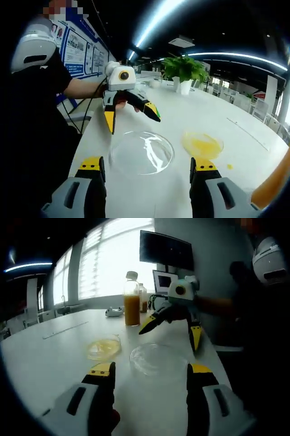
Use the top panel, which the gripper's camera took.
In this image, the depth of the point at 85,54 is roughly 76.4 inches.
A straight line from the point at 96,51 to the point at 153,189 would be 170.4 inches long.
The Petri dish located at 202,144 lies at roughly 7.5 inches from the camera.
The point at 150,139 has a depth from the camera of 7.6 inches.
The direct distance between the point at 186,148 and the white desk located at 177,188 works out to 3.8 inches.
